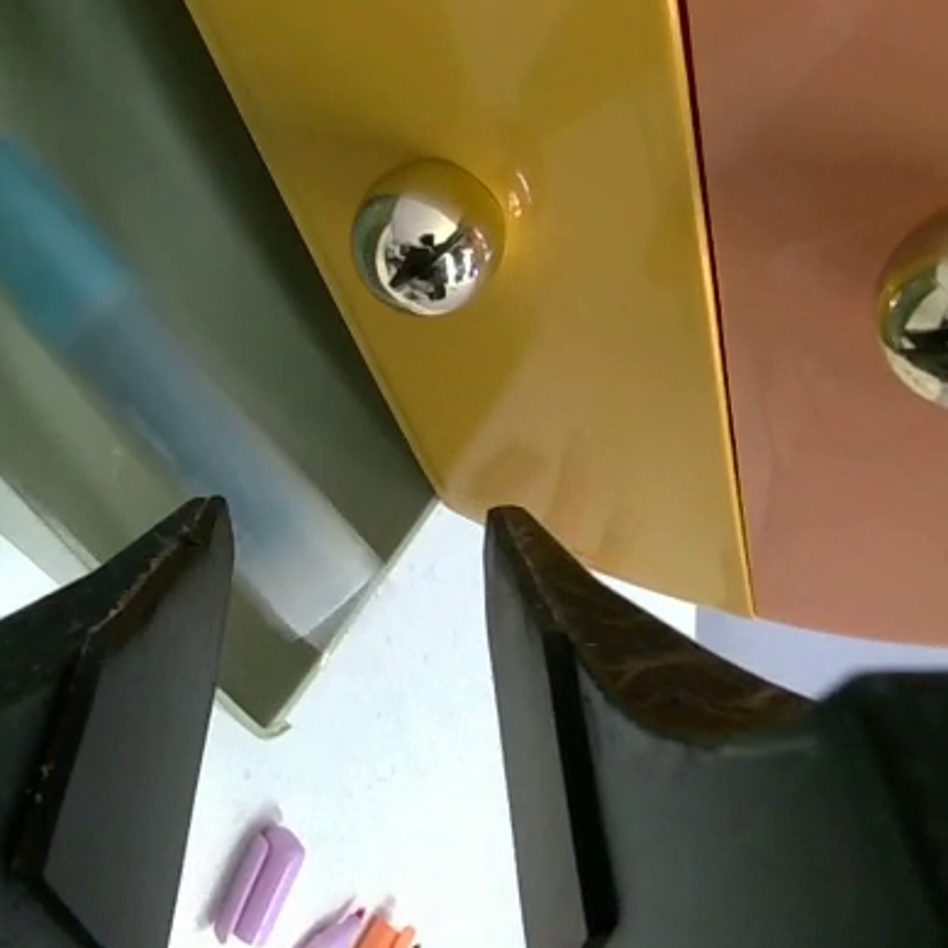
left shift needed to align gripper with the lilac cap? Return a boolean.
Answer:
true
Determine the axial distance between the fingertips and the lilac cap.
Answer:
Still 11 mm.
